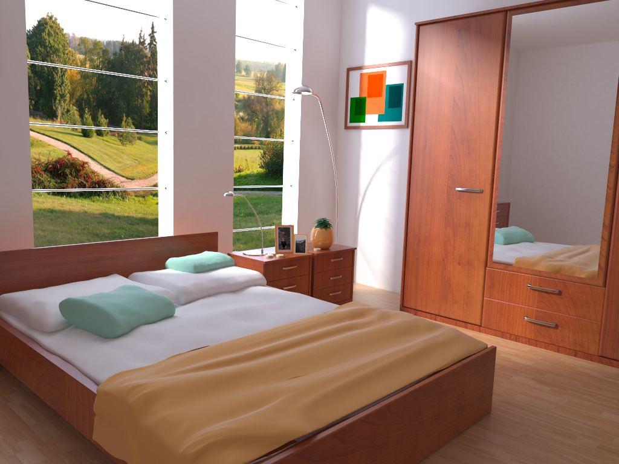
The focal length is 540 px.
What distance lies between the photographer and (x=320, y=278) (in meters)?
3.74

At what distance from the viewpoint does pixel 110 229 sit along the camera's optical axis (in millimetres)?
5465

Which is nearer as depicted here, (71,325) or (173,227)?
(71,325)

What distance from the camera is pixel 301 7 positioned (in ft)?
14.1

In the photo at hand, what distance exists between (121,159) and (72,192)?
584 mm

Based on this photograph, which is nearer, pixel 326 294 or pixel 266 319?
pixel 266 319

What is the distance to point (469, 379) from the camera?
84.1 inches

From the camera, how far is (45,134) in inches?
195

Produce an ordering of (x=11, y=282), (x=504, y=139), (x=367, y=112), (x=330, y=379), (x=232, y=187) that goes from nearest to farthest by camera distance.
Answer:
1. (x=330, y=379)
2. (x=11, y=282)
3. (x=504, y=139)
4. (x=232, y=187)
5. (x=367, y=112)

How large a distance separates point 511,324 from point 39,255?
2.73 metres

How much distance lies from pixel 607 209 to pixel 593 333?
690mm

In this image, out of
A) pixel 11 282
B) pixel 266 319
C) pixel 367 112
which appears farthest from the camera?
pixel 367 112

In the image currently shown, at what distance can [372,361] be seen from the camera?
6.46ft

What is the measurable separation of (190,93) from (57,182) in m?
2.21

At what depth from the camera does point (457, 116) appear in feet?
11.3

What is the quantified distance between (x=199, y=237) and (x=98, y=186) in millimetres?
2346

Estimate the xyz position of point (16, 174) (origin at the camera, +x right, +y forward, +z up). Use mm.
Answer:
(-1582, 2890, 308)

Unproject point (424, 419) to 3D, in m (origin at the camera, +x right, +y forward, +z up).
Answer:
(0.41, 1.91, -0.67)

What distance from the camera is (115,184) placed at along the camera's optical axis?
543 centimetres

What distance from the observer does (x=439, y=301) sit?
362 centimetres

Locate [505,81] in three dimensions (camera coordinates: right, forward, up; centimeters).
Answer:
(117, 320, 90)

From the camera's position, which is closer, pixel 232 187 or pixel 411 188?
pixel 411 188

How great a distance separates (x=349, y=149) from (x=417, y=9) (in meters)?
1.23
